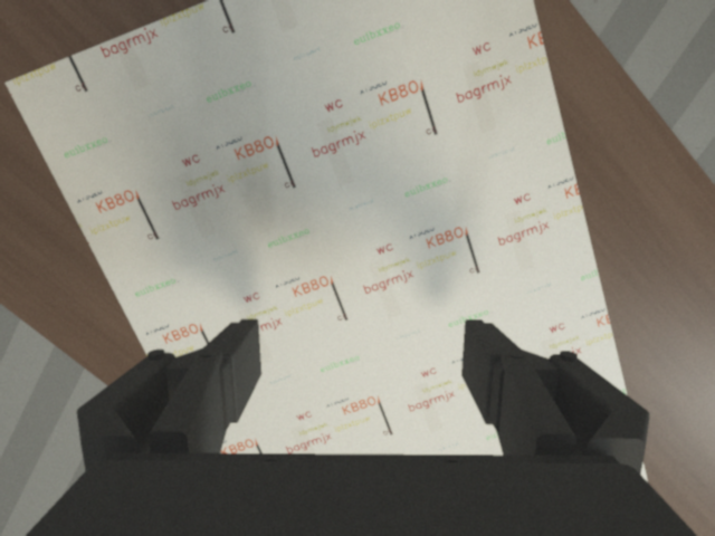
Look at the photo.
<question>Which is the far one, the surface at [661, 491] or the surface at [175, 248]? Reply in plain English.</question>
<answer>The surface at [661, 491] is the more distant one.</answer>
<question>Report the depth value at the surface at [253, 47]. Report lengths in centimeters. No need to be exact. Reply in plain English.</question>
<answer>I'd say 16 cm.</answer>
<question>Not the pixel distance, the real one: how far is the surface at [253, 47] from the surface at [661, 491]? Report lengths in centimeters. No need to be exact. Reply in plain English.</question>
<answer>Approximately 30 cm.</answer>
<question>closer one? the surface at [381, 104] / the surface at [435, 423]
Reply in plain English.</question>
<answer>I'd say the surface at [381, 104].</answer>
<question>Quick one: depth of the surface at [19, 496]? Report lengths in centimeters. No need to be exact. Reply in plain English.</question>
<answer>Around 21 cm.</answer>
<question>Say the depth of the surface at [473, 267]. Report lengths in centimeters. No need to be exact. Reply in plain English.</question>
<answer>Around 18 cm.</answer>
